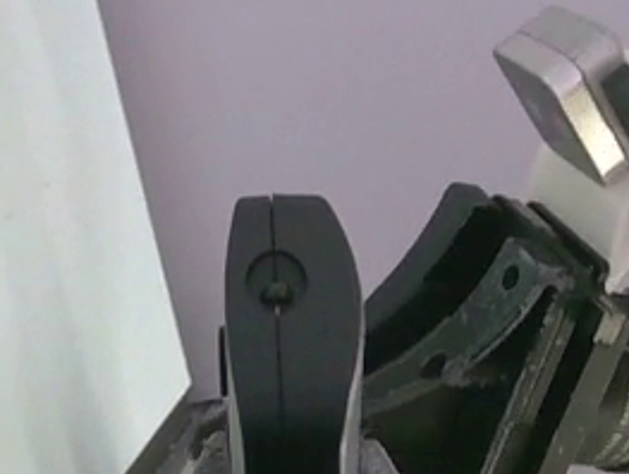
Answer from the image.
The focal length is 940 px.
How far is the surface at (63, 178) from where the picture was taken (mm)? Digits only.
557
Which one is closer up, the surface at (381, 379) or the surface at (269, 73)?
surface at (381, 379)
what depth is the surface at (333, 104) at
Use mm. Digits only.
786
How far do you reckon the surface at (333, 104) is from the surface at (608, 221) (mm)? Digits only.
532
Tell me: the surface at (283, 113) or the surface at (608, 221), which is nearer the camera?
surface at (608, 221)
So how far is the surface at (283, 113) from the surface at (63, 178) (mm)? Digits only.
271
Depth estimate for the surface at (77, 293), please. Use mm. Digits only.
542
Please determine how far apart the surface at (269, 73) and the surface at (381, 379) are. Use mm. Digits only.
543
